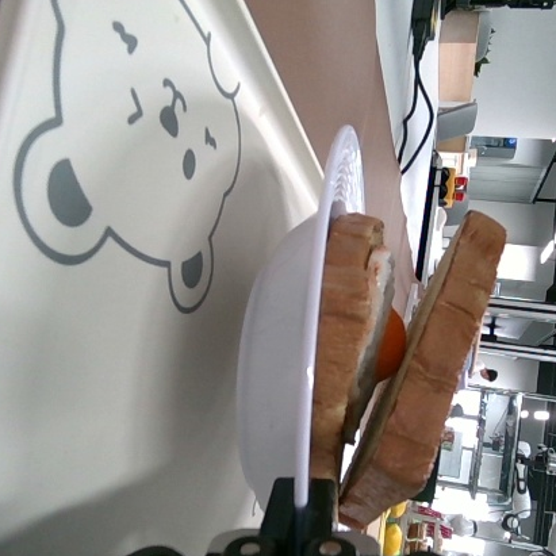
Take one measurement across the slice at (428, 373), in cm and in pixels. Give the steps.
Physical size ≈ 12.0 cm
Edge pixels: (368, 523), (491, 219)
Size in the image = sqrt((491 - 368)^2 + (523 - 219)^2) = 328 px
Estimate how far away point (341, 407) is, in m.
0.165
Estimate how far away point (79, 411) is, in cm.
14.7
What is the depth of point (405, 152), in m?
0.836
